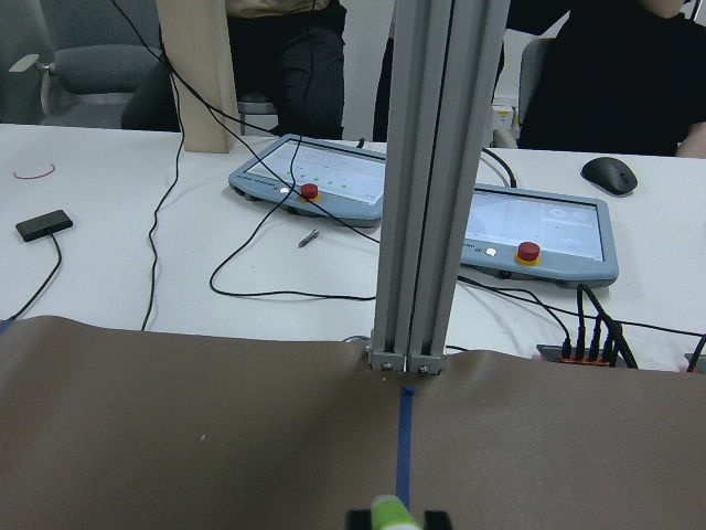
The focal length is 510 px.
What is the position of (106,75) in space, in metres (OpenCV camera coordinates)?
(-0.996, -0.757, 2.050)

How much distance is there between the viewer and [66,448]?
401 millimetres

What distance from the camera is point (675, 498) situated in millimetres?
377

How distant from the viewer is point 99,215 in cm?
86.1

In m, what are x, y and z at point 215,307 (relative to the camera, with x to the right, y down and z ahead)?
(-0.186, 0.060, 0.689)

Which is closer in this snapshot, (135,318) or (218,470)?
(218,470)

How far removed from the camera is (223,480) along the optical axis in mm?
382

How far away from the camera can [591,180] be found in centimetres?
97.6

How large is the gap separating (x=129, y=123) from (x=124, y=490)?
1023 millimetres

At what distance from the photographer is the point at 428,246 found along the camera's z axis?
1.241 feet

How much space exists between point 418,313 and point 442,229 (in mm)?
81

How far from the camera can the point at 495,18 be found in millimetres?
285

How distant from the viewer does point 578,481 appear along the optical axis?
1.268 ft

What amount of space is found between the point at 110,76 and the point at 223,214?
1.559 metres

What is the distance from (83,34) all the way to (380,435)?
2197 millimetres

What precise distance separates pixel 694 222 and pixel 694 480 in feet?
2.048

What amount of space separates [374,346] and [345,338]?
0.664ft

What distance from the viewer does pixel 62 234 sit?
81.6cm

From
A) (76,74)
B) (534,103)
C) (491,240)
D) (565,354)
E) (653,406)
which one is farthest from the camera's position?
(76,74)

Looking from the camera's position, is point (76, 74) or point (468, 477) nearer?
point (468, 477)

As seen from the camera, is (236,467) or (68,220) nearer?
(236,467)

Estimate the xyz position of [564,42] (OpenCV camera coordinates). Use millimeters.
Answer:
(579, -606, 1395)

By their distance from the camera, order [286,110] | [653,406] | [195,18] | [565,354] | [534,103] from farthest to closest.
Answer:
[534,103] → [286,110] → [195,18] → [565,354] → [653,406]
